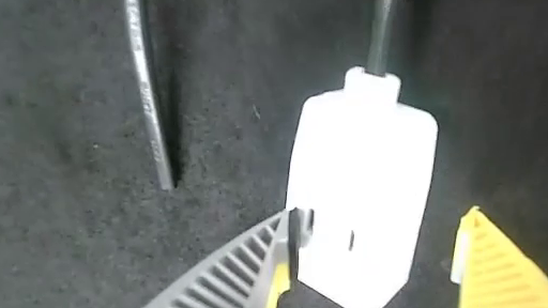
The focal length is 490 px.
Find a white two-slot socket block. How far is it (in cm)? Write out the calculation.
Position in the image: (361, 200)
Endpoints: (330, 298), (382, 77)
Span in the image = sqrt((382 - 330)^2 + (298 - 77)^2) = 227 px
Physical span: about 5.3 cm
Depth = focal length * physical span / span in the image = 490 * 5.3 / 227 = 11.4 cm
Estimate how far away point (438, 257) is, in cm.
14.1
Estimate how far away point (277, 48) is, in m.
0.120
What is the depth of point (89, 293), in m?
0.149
